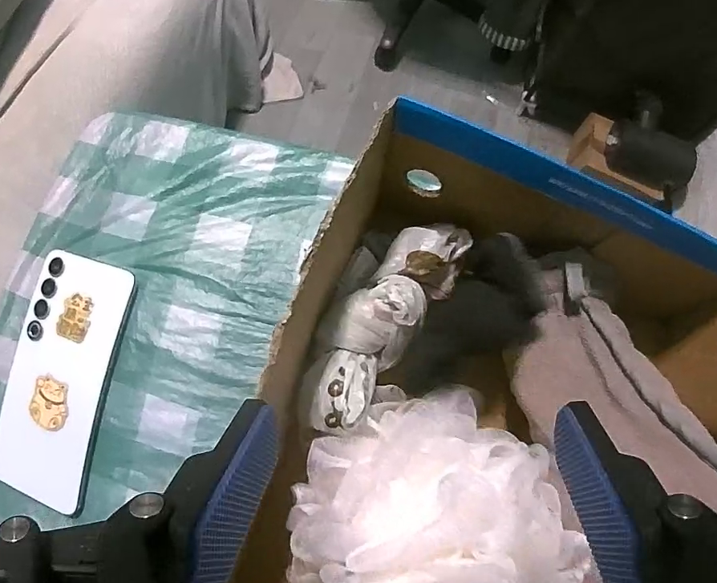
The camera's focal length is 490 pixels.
**Question:** Assess if pixel (92, 18) is at a larger distance from the camera than pixel (583, 265). Return a boolean.
**Answer:** true

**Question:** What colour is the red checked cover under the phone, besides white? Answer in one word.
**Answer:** Green

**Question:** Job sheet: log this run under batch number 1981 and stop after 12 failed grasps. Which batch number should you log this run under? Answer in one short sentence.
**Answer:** I should log this run under batch number 1981.

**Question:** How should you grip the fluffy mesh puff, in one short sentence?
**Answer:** Close the jaws gently around its middle so the mesh doesn't snag or tear.

**Question:** Depth estimate for pixel (711, 67), please. No need to be exact.
**Answer:** The camera sees pixel (711, 67) at a depth of 78 centimetres.

**Question:** What's the depth of the point at (160, 3) in this frame? No need to be exact.
**Answer:** As far as I can tell, the point at (160, 3) is 68 centimetres from the camera.

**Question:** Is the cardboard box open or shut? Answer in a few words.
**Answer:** Open at the top

